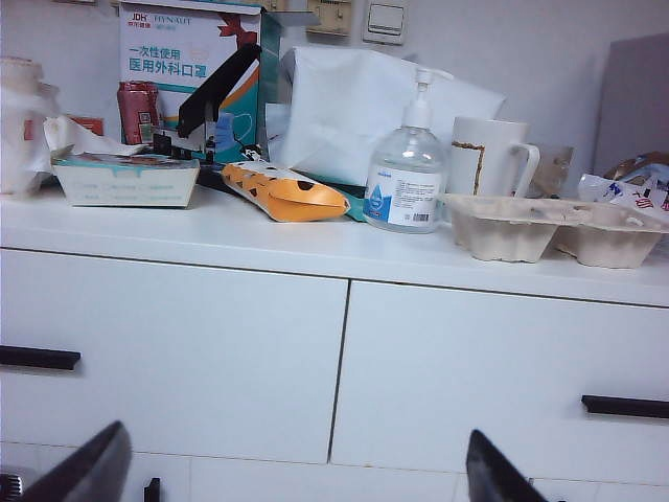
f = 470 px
Which object lies further away from the lens, the mug at (489, 158) or the egg tray at (549, 225)? Answer: the mug
Depth to the sanitiser bottle at (406, 177), please. Answer: 48.3cm
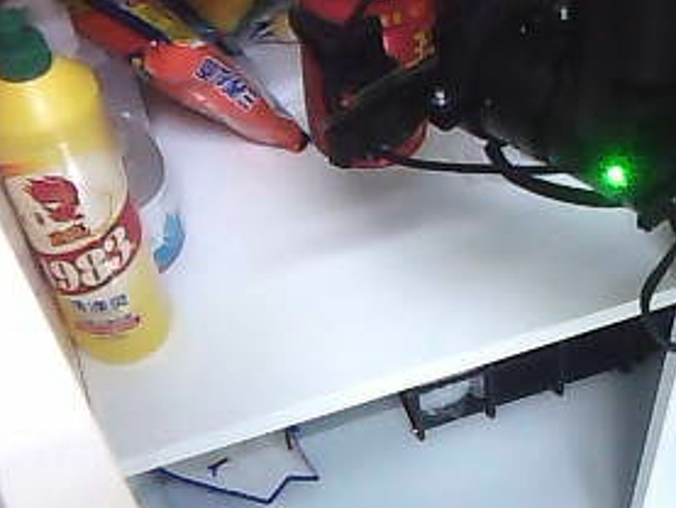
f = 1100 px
Which object lies further away from the lens, the point at (223, 360) or the point at (345, 453)? Answer: the point at (345, 453)
Depth to the point at (569, 247), please. Answer: 73.9cm
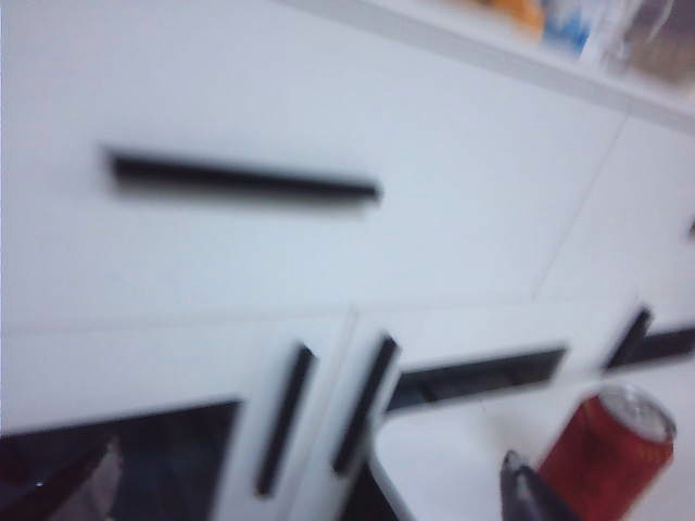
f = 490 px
Which object lies further away from the lens, the point at (613, 99) or the point at (192, 426)? Answer: the point at (613, 99)
Depth to the point at (318, 323), please. Answer: 35.4cm
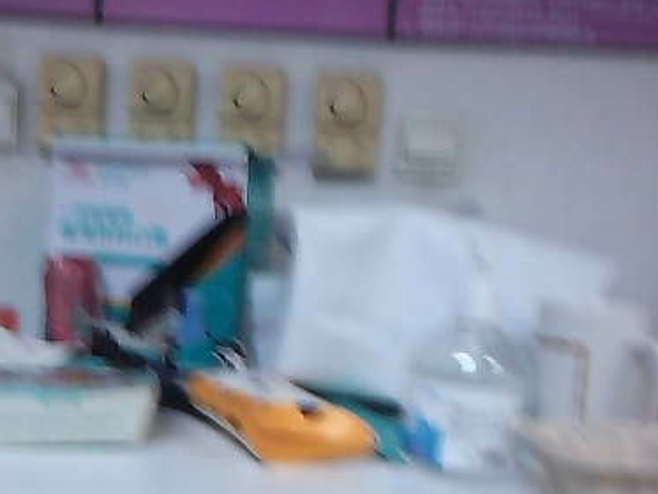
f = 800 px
Which object lies further away from the lens, the point at (507, 260) or the point at (396, 37)? Answer: the point at (396, 37)
Depth to the bottle at (464, 390), please. Answer: 53.7cm
